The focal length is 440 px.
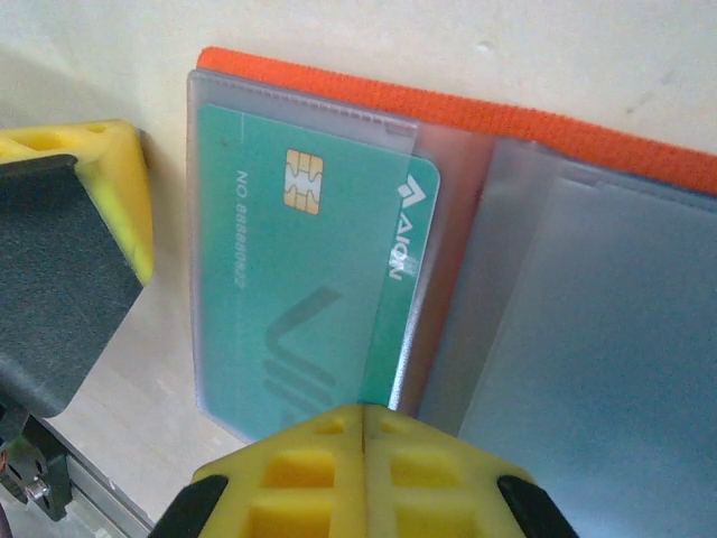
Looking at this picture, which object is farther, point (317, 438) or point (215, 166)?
point (215, 166)

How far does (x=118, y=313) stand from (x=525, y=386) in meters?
0.09

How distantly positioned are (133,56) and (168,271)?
6.0 centimetres

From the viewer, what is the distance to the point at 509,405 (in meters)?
0.09

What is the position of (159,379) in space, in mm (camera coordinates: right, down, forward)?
(-72, 40, 160)

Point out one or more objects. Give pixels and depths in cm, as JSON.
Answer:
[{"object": "small orange fold-over card holder", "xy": [336, 90], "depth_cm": 8.3}]

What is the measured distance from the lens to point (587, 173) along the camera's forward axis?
66 mm

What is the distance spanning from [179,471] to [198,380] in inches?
2.88

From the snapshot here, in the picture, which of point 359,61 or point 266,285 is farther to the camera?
point 266,285

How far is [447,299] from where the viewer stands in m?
0.08

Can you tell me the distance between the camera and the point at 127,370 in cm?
17.0

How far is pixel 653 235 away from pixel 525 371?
3.2cm

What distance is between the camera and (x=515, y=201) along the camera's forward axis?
2.82 inches

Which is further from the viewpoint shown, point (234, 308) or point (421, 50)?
point (234, 308)

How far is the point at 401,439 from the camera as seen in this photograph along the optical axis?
0.07 metres

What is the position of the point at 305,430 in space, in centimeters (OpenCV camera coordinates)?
(-0.9, 2.9, 7.8)

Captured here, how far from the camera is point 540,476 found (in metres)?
0.09

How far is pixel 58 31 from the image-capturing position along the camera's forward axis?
0.400 feet
